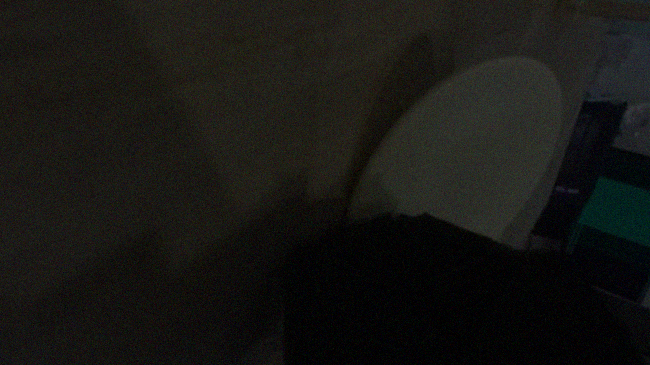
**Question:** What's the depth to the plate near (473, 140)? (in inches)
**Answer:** 8.2 inches.

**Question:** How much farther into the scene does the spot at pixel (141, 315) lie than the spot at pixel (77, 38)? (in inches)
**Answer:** 1.4 inches.

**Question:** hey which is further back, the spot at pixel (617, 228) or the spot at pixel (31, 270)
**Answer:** The spot at pixel (617, 228).

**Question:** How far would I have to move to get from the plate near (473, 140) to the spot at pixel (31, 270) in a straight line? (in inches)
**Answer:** 6.6 inches.

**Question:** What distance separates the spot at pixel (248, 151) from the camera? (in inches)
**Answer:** 5.0 inches.

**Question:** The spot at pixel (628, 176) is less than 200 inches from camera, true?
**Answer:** Yes.

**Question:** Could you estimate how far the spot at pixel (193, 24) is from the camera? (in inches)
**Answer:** 3.8 inches.

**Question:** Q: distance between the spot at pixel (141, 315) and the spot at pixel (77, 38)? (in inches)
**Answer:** 2.5 inches.

